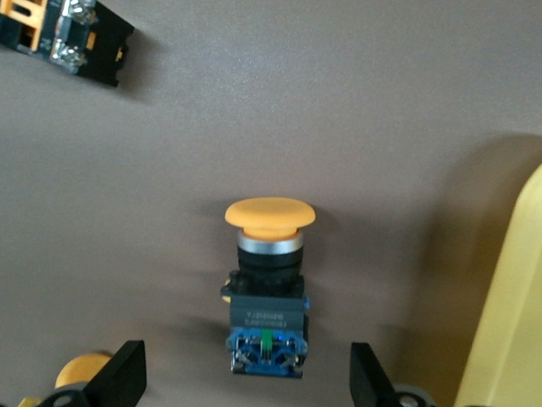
> How deep is the yellow tray at 531,303 relative to the fingertips, in the gripper's pointing direction? In millimetres, please.
9 mm
> In the gripper frame, where vertically is the yellow button at 267,294 compared with the gripper's line of pointing?
a. down 29 mm b. up 29 mm
b
> In the image from the wrist camera, what shift lines the gripper up on the yellow tray at 531,303?
a. left 136 mm / up 19 mm b. right 136 mm / up 19 mm
b
> Find the left/right offset of the yellow button at 267,294 relative to the tips of the gripper. In millimetres, please.
right 7 mm
